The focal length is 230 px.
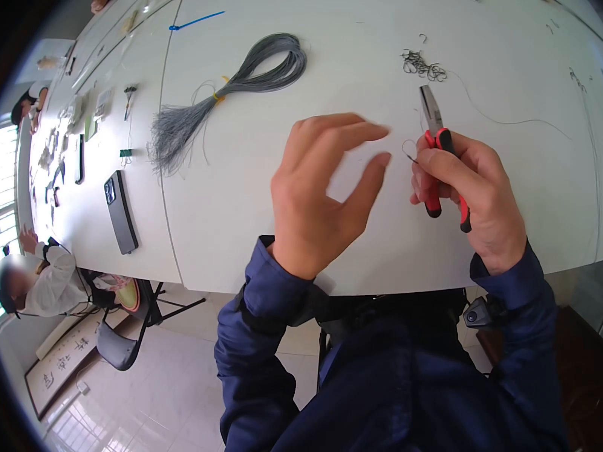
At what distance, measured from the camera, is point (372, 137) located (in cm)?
14.3

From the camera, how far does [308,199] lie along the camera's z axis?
14.0 cm

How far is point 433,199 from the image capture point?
19.0 cm

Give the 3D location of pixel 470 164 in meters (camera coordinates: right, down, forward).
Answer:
(0.133, -0.053, 0.145)

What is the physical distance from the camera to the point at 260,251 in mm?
218

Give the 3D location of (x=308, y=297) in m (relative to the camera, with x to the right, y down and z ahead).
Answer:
(0.007, 0.083, 0.259)

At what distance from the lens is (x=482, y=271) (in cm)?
17.6

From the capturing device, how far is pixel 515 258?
4.89 inches

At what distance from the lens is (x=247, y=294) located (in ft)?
0.730

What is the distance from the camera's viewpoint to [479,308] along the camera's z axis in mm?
175

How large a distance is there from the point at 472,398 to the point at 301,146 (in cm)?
30.6

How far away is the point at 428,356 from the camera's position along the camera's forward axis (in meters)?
0.227

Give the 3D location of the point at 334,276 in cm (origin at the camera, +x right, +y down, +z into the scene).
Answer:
(4.1, 6.2, 28.0)

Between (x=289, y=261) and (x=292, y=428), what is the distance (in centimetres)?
18.2
